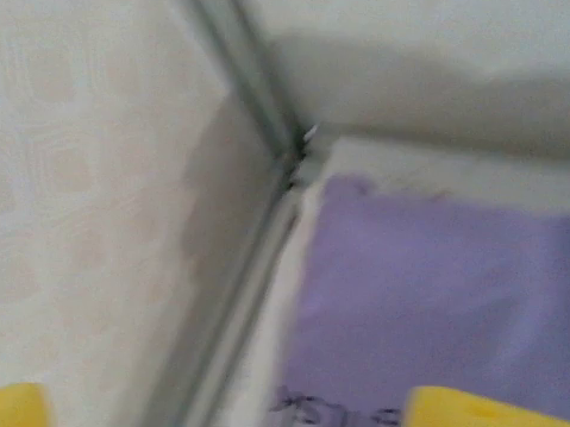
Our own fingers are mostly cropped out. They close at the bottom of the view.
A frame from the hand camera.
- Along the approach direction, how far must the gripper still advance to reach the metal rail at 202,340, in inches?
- 9.3 in forward.
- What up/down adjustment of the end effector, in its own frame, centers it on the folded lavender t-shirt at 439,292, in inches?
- Move the gripper 1.9 in down.
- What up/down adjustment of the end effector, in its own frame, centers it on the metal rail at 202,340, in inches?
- You'd move 6.7 in down.
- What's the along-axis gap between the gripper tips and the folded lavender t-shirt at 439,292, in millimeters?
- Something like 121 mm.
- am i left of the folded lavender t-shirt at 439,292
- yes
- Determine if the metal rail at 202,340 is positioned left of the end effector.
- yes
